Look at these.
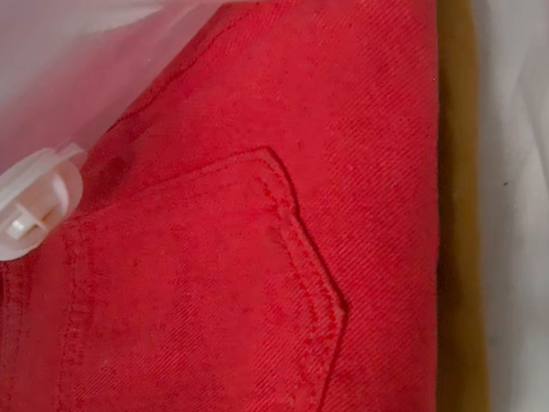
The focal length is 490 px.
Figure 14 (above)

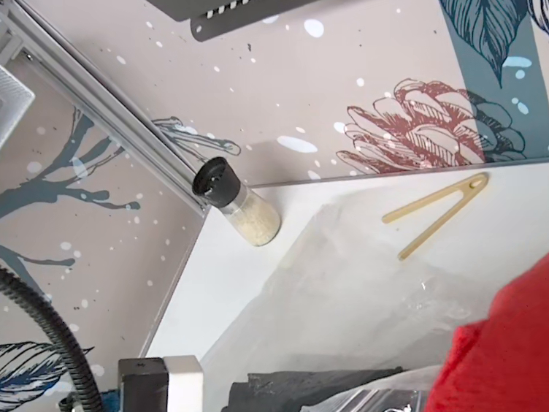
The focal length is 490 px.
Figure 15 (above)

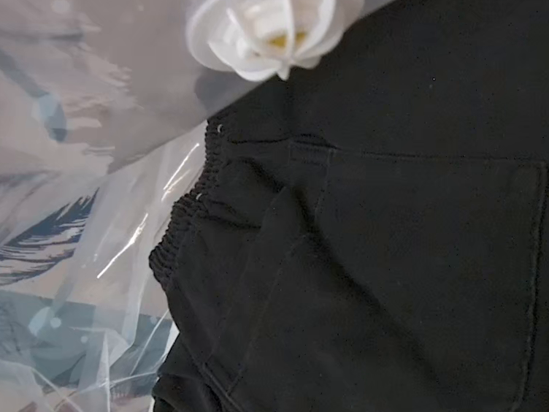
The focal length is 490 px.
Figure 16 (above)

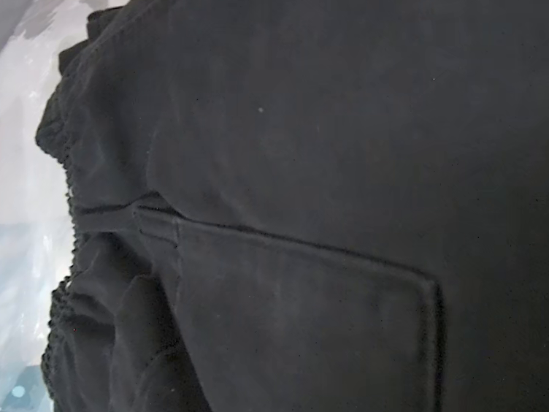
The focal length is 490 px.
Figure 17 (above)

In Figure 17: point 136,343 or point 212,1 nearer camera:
point 212,1
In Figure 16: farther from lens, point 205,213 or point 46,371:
point 46,371
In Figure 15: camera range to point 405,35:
57 cm
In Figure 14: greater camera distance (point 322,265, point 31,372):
point 31,372
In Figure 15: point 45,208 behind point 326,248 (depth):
11 cm
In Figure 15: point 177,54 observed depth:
75 cm
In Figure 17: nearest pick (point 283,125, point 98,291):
point 283,125
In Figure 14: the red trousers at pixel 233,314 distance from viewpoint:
15 cm
